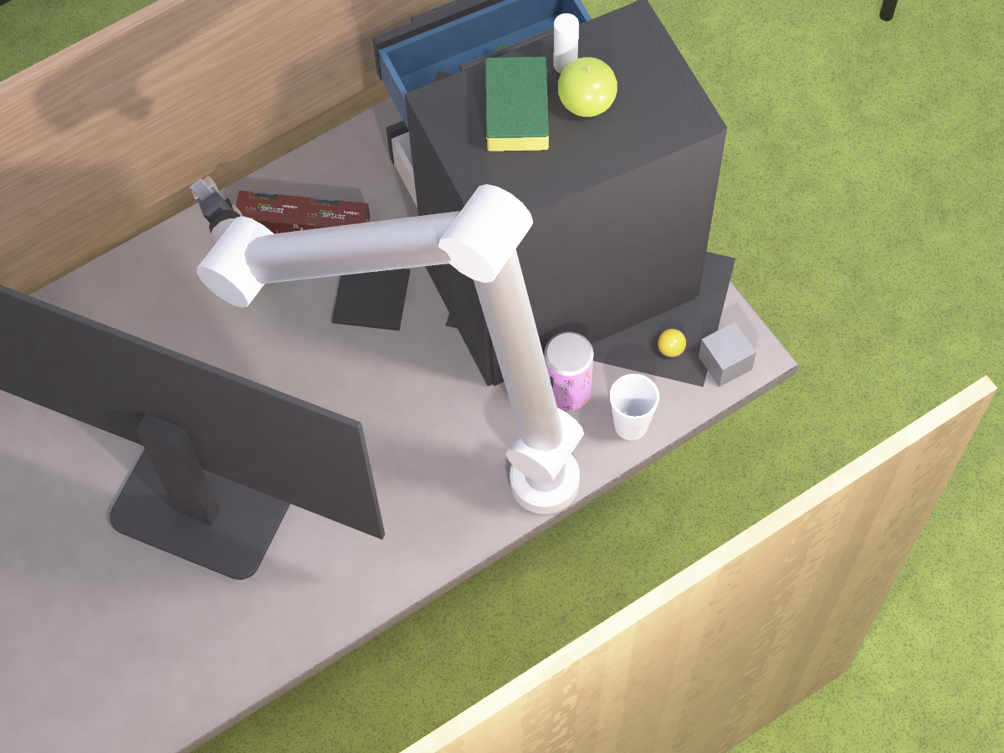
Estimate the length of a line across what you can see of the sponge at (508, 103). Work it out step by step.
Actual span ≈ 7.4 cm
Opposite edges: (486, 104), (547, 103)
Span in the image = √((547 - 486)² + (104 - 103)²) = 61 px
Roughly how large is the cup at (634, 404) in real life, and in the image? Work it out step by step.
Actual span ≈ 9.3 cm
Opposite edges: (634, 374), (634, 439)
Span in the image = 439 - 374 = 65 px
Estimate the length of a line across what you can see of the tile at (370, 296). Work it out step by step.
Actual span ≈ 9.8 cm
Opposite edges: (337, 292), (404, 300)
Span in the image = √((404 - 337)² + (300 - 292)²) = 67 px
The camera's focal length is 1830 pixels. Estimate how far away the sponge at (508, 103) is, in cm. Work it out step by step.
Depth = focal length × actual span / span in the image = 1830 × 7.4 / 61 = 222.0 cm
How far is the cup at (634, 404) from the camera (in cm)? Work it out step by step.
Depth = focal length × actual span / span in the image = 1830 × 9.3 / 65 = 261.8 cm
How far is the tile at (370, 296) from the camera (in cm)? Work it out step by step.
Depth = focal length × actual span / span in the image = 1830 × 9.8 / 67 = 267.7 cm
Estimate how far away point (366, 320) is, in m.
2.604
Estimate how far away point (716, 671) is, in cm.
247.1
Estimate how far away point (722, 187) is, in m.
3.549
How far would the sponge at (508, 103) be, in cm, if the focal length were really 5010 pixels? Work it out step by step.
Depth = focal length × actual span / span in the image = 5010 × 7.4 / 61 = 607.8 cm
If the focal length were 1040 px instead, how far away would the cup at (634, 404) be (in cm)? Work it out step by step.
Depth = focal length × actual span / span in the image = 1040 × 9.3 / 65 = 148.8 cm
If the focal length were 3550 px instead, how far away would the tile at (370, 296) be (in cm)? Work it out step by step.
Depth = focal length × actual span / span in the image = 3550 × 9.8 / 67 = 519.3 cm
